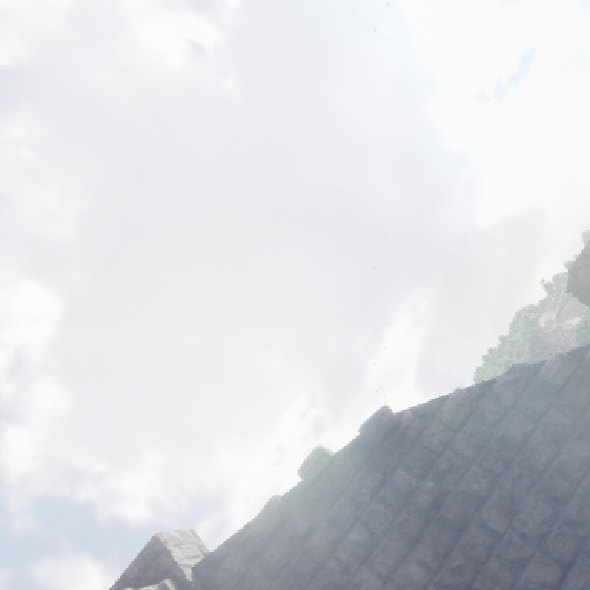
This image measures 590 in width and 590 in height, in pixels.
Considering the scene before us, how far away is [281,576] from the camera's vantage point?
29.8 feet

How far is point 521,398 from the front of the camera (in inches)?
337

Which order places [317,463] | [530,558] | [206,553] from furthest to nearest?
[206,553] > [317,463] > [530,558]

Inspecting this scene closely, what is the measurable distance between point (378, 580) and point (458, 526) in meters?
1.54

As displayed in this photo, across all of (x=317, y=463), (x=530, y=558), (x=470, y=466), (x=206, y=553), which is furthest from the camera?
(x=206, y=553)

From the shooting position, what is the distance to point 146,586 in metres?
9.67

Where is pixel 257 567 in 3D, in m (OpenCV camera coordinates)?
(-0.54, 4.58, 9.31)

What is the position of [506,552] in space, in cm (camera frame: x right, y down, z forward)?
(334, 393, 790)

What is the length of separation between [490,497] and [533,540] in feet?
2.68

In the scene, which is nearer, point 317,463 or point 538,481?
point 538,481

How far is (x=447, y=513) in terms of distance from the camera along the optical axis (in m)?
8.40

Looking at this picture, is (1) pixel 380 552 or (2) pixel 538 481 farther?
(1) pixel 380 552

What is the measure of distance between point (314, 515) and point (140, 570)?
127 inches

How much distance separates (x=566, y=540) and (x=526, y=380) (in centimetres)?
243

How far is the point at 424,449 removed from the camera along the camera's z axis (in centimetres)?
887

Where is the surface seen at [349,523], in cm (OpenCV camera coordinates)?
(102, 381, 895)

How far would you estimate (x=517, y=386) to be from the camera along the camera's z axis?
8.66 meters

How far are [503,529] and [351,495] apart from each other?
2548 mm

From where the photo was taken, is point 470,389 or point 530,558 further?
point 470,389

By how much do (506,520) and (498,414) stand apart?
5.28 feet

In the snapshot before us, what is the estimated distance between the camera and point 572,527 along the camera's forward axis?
25.1 ft

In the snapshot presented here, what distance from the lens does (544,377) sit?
27.9 ft

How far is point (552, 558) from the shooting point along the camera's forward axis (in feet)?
25.0
